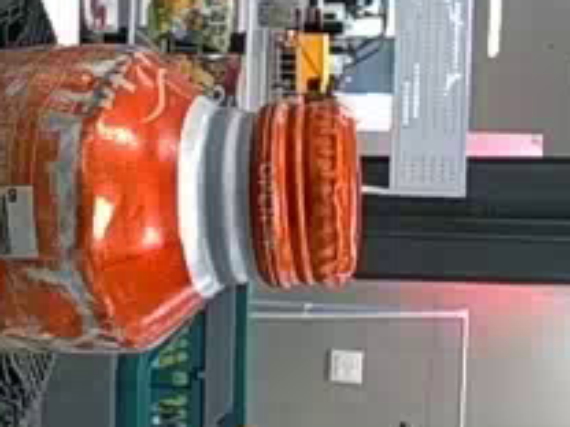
How far away from the viewer does the spot at pixel (45, 173) sit? Report lengths in mm. Just the number. 116
camera to the spot at pixel (141, 168) distance pls
Report lengths in mm. Just the number. 122
Give the pixel coordinates of an orange-red bottle. (121, 206)
